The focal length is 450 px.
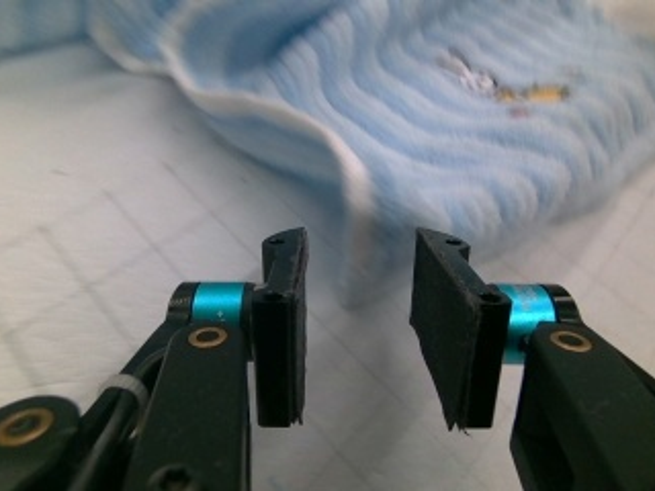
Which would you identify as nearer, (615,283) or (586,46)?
(615,283)

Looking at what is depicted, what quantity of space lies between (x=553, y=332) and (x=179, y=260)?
0.302 feet

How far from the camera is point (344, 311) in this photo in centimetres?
12.1

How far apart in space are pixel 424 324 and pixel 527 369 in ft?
0.094

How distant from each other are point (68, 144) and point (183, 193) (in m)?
0.041

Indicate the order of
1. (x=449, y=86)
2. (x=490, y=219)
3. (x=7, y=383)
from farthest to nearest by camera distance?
(x=449, y=86) → (x=490, y=219) → (x=7, y=383)

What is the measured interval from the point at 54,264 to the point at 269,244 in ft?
0.208

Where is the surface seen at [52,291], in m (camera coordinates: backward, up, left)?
(-0.109, -0.012, 0.069)

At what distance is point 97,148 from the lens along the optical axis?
0.454ft

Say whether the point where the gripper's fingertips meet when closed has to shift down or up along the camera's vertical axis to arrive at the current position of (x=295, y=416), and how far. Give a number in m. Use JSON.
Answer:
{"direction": "down", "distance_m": 0.022}

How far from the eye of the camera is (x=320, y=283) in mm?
125

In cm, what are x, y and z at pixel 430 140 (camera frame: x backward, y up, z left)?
(-16.5, 3.9, -3.8)

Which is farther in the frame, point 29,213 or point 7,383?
point 29,213

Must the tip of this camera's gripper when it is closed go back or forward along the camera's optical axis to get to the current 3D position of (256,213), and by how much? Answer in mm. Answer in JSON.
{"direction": "forward", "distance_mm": 21}

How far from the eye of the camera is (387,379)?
0.112 meters

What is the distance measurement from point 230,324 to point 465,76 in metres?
0.169

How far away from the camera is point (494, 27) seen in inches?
8.94

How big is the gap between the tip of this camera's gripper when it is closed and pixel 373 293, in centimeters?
1.5

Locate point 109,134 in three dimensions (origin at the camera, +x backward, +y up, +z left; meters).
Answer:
(-0.143, 0.036, 0.071)

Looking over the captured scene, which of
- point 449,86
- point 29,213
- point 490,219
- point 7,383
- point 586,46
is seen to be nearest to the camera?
point 7,383

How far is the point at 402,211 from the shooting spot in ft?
0.398

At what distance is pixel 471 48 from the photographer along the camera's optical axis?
0.689 ft

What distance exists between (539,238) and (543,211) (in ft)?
0.037

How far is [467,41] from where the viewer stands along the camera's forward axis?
213 millimetres

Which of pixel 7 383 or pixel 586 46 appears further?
pixel 586 46

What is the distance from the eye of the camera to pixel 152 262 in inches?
4.68

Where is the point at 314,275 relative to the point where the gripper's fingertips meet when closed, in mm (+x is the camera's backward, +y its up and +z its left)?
(-12, -1, 11)
